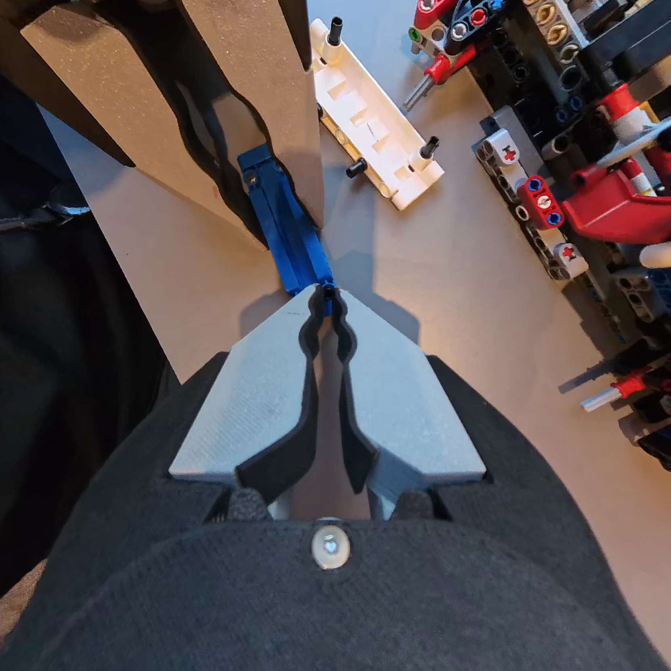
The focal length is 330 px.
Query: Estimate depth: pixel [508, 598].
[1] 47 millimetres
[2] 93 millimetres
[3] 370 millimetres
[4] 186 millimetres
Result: 1
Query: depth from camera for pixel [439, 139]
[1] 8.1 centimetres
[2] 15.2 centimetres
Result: 2
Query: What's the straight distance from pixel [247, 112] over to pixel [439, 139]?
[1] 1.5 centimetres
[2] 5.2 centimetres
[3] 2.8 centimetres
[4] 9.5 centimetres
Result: 4
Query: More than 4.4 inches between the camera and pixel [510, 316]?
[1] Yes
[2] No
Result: 1
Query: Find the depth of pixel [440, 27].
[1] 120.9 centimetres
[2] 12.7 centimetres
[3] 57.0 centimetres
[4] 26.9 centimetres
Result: 2
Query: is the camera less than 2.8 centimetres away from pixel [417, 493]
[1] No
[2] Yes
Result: 1
